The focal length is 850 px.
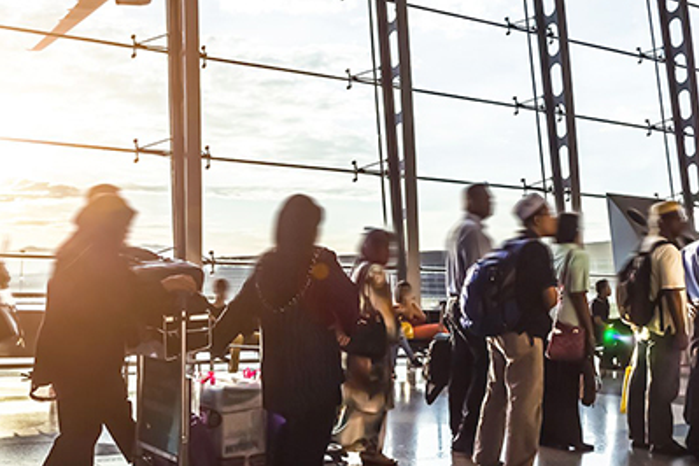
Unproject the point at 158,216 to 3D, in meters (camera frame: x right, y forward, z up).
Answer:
(-1.80, 7.85, 0.16)

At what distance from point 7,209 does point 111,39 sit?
1842mm

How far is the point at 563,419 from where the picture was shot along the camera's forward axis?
4.80 metres

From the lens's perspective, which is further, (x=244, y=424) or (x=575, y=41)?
(x=575, y=41)

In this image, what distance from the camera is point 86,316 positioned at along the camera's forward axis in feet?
9.36

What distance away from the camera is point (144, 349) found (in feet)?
10.5

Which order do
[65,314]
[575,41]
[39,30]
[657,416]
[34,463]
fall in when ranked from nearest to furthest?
1. [65,314]
2. [34,463]
3. [657,416]
4. [39,30]
5. [575,41]

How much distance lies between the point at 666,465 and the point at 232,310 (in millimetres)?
2507

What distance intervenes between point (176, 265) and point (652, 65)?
33.9ft

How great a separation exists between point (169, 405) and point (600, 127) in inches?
353

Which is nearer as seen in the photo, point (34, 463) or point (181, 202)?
point (34, 463)

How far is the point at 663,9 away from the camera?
1219 cm

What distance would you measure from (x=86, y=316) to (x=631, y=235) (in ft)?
29.4

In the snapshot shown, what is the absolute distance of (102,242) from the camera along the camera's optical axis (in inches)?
114

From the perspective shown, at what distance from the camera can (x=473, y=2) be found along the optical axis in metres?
10.4

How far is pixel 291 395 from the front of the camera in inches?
113

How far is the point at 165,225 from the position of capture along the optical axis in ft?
25.8

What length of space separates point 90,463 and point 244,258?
5.30 m

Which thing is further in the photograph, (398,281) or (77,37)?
(398,281)

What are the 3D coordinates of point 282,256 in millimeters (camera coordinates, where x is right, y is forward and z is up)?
(-230, 2886, -81)

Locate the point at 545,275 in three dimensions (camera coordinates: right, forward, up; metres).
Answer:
(0.84, 3.82, -0.19)

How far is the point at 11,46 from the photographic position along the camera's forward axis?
7.21 m

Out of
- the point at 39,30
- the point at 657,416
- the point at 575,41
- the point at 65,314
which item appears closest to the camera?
the point at 65,314
